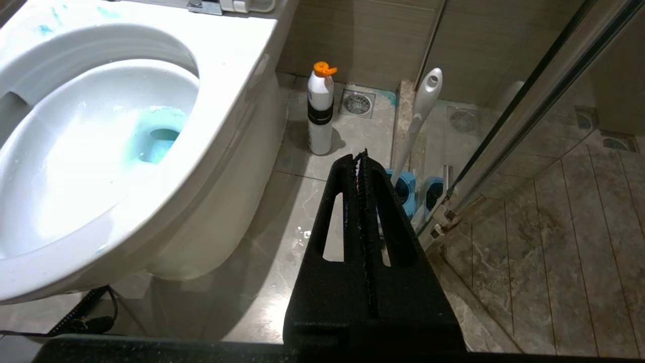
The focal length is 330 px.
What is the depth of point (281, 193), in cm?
82.0
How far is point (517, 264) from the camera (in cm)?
72.2
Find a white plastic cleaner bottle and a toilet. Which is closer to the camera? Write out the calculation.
White plastic cleaner bottle: at (321, 82), depth ~ 67.8 cm
Toilet: at (144, 117), depth ~ 60.1 cm
Compare the depths: 60.1 < 67.8
Closer to the camera: toilet
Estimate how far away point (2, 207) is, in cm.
42.1
